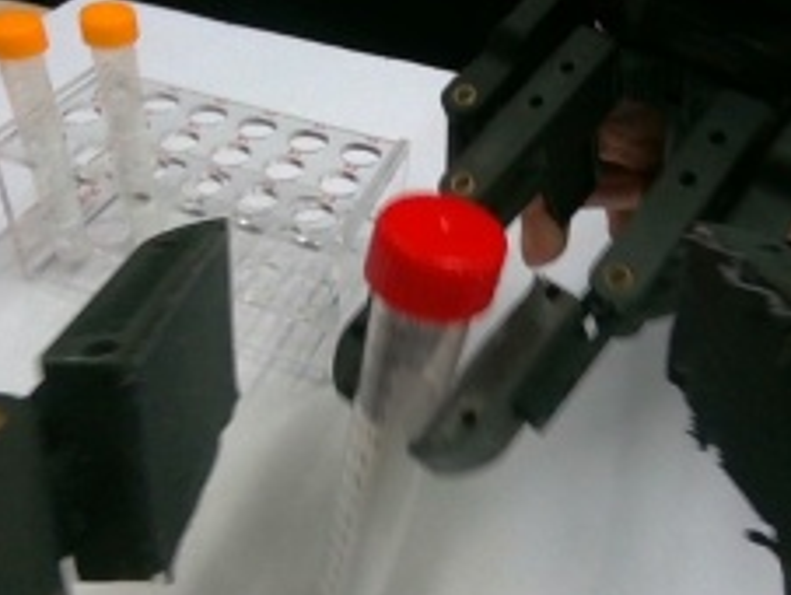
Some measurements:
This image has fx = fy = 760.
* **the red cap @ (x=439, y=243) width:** 2.0 cm
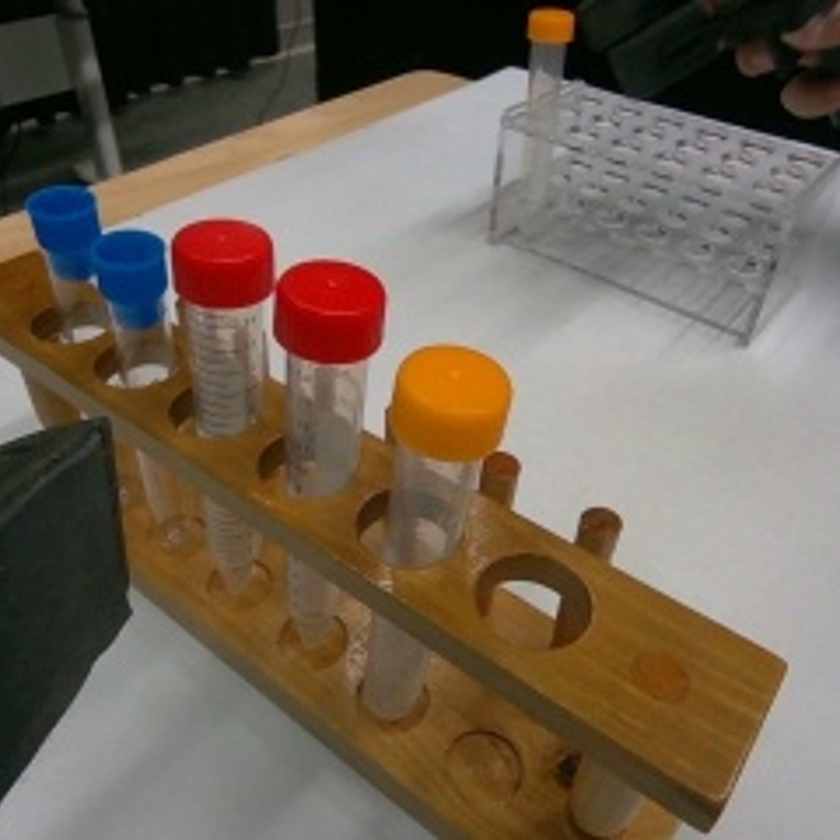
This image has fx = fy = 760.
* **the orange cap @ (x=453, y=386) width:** 2.0 cm
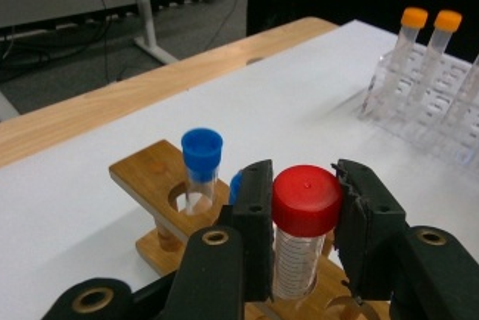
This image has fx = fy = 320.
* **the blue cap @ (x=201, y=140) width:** 1.4 cm
